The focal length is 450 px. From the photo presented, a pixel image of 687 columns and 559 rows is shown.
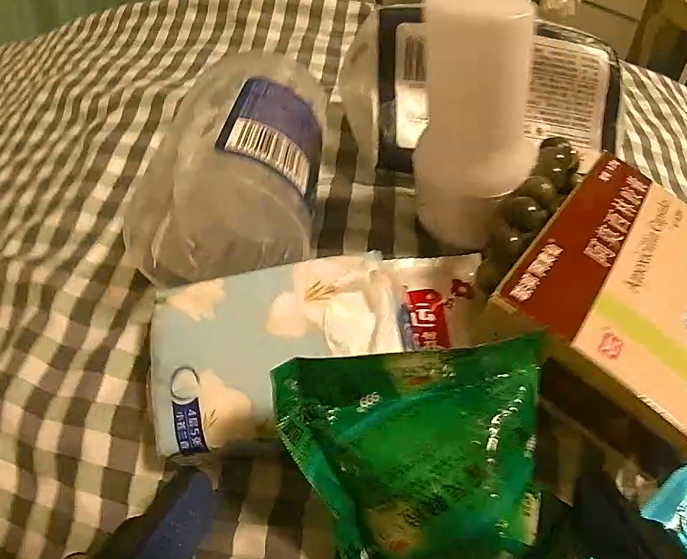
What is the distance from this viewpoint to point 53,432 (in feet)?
0.385

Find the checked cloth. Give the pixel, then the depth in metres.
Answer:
(48, 430), 0.117 metres

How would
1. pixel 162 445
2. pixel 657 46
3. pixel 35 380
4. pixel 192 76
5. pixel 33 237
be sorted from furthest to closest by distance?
pixel 657 46
pixel 192 76
pixel 33 237
pixel 35 380
pixel 162 445

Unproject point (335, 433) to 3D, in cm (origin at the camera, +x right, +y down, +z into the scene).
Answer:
(-0.2, 3.0, 8.3)

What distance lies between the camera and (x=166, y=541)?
75 millimetres

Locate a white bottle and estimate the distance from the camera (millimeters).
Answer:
(474, 97), 118 millimeters

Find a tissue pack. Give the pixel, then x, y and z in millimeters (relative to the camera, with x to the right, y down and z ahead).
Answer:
(265,343), at (-21, 16, 115)

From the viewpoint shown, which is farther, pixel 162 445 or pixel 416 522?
pixel 162 445

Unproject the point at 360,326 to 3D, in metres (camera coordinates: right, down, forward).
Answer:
(0.004, 0.012, 0.117)

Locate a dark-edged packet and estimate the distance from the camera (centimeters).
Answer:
[568, 76], 16.9 centimeters

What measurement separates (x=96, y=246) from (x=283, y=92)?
100 millimetres

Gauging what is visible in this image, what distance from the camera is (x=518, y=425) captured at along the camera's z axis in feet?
0.263

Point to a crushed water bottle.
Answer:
[236,170]

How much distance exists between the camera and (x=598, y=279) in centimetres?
10.9

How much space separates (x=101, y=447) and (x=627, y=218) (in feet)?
0.608

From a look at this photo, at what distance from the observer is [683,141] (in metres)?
0.239

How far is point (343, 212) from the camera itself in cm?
17.6

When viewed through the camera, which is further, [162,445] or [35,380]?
[35,380]

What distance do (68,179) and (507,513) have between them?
24.2cm

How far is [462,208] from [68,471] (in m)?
0.155

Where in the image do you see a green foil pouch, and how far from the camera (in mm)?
(431, 474), 79 mm

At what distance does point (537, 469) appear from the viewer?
0.374 ft

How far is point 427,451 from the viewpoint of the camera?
8.0 cm
